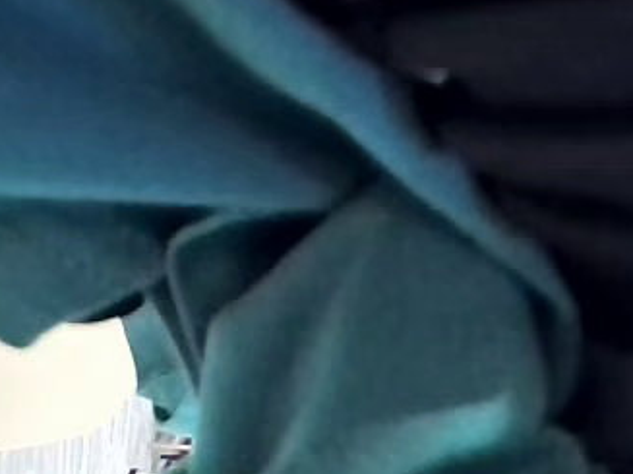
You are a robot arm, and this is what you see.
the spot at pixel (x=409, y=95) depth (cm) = 8.9
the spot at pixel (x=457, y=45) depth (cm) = 8.4
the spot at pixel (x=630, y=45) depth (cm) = 7.7
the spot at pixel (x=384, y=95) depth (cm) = 8.6
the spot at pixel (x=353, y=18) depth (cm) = 8.8
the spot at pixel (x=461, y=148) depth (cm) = 8.9
